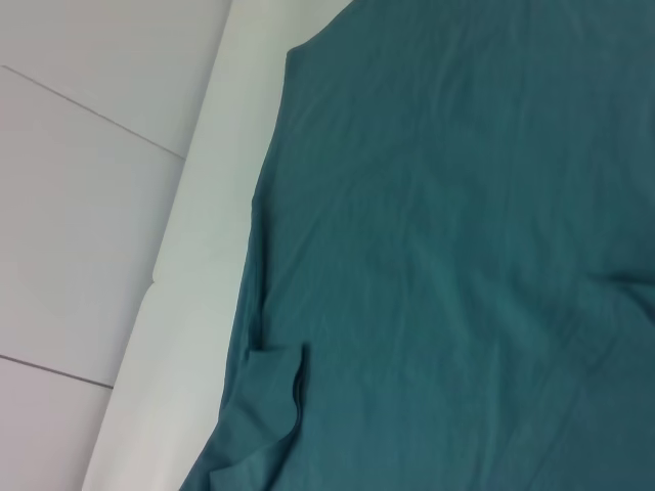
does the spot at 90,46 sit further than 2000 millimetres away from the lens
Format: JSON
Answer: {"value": false}
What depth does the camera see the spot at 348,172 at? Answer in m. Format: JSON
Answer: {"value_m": 0.581}
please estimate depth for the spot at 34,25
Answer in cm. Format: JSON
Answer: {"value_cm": 90.9}
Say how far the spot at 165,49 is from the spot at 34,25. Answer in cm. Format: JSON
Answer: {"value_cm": 20.0}
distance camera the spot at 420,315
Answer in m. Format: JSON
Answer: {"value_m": 0.429}
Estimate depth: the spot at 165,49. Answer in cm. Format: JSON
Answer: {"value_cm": 103.4}
